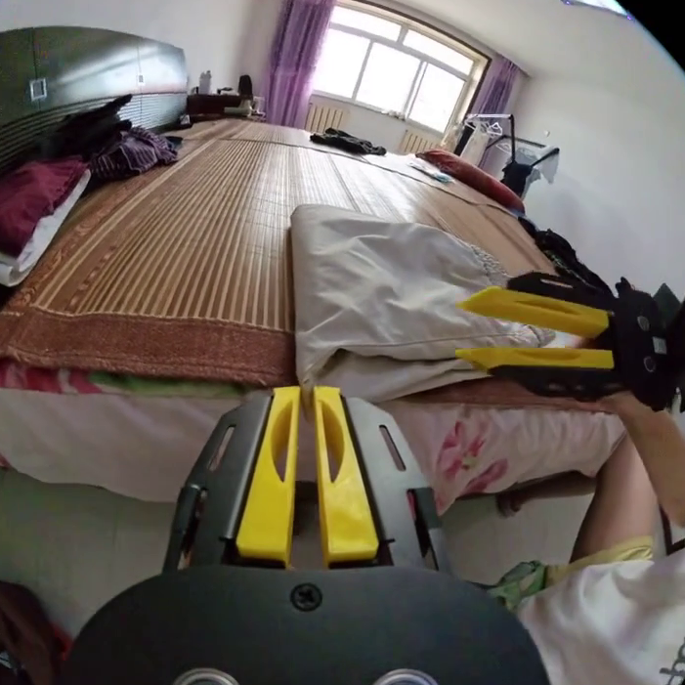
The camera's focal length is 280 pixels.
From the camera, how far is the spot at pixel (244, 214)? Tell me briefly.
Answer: Somewhere near 59.3 cm.
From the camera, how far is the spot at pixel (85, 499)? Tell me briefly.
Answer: Somewhere near 60.8 cm.
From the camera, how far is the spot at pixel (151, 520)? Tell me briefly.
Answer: Somewhere near 67.8 cm.
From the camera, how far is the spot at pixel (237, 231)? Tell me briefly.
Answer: Somewhere near 52.8 cm.
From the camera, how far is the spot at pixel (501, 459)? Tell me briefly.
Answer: Somewhere near 44.9 cm.
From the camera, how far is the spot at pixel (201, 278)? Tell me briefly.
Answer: Somewhere near 39.2 cm.
